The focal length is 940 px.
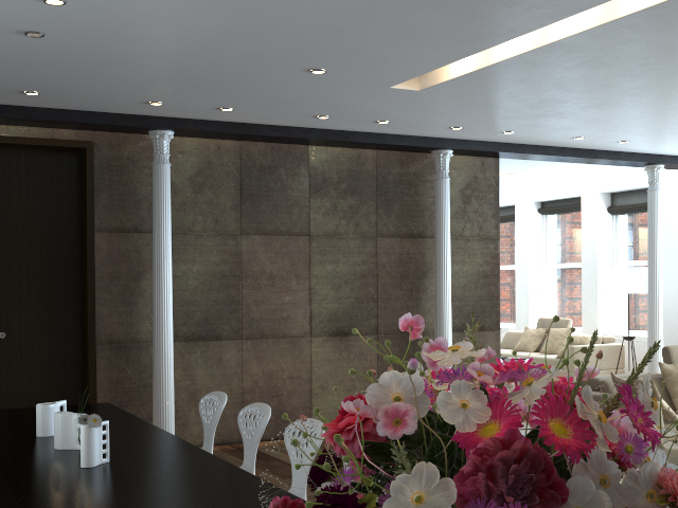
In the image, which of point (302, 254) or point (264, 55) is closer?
point (264, 55)

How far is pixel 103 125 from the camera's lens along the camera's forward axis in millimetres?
8129

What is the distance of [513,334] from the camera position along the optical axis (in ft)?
52.3

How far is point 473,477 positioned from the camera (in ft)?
2.84

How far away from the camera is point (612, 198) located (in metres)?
15.4

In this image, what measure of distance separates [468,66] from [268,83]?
1.46 meters

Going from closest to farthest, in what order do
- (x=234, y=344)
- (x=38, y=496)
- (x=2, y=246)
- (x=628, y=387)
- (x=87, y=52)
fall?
(x=628, y=387) < (x=38, y=496) < (x=87, y=52) < (x=2, y=246) < (x=234, y=344)

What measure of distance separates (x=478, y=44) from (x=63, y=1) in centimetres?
246

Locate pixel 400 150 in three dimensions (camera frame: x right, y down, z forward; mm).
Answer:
(641, -1063, 9726)

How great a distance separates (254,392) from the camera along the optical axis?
9030 millimetres

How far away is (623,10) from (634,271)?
837 centimetres

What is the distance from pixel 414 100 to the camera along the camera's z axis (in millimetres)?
7587

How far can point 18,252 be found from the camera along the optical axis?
836 centimetres

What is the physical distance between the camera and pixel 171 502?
3.40 meters

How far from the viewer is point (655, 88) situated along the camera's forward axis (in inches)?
282

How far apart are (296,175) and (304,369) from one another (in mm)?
1924

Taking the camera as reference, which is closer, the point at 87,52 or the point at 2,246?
the point at 87,52

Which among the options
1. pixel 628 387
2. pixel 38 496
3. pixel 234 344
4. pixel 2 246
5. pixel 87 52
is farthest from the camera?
pixel 234 344

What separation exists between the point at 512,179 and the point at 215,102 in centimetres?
668

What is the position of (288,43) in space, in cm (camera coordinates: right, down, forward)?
(-31, -129, 582)

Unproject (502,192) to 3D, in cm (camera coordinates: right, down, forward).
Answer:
(265, -100, 1521)

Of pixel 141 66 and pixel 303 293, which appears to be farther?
pixel 303 293

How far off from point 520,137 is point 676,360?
8.95ft
